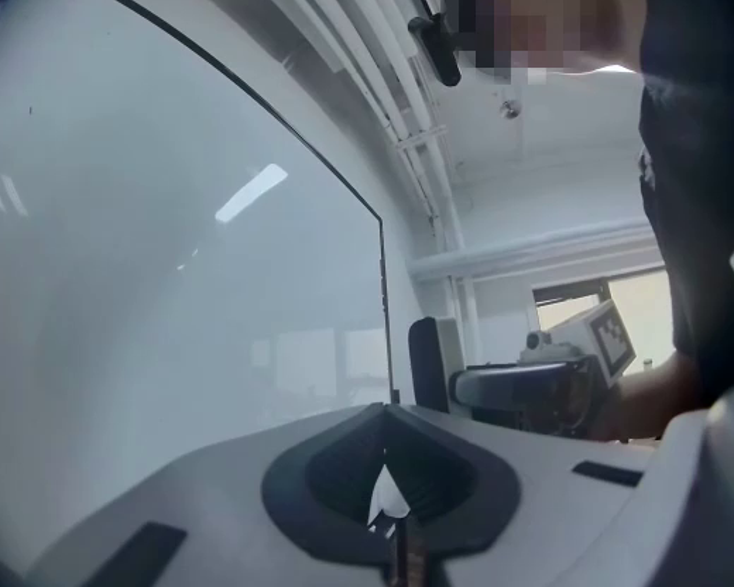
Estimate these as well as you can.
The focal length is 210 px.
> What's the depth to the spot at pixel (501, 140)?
~1.93m
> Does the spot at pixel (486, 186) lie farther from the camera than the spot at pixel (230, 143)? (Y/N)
Y
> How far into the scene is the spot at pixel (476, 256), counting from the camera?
~1.78m
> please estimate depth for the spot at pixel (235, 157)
~0.28m
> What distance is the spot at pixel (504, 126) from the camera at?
~1.75m
